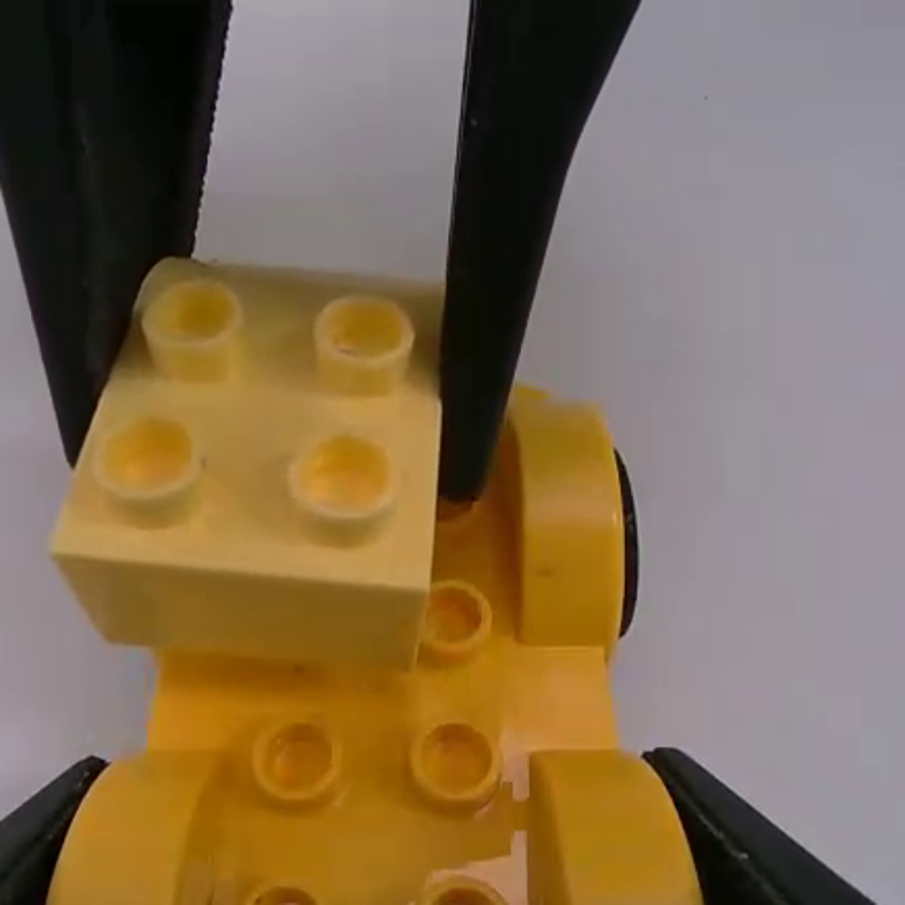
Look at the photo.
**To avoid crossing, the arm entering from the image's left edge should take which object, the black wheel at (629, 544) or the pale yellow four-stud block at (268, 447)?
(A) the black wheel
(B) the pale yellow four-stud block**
B

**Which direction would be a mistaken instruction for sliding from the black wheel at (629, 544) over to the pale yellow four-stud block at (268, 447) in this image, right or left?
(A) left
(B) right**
B

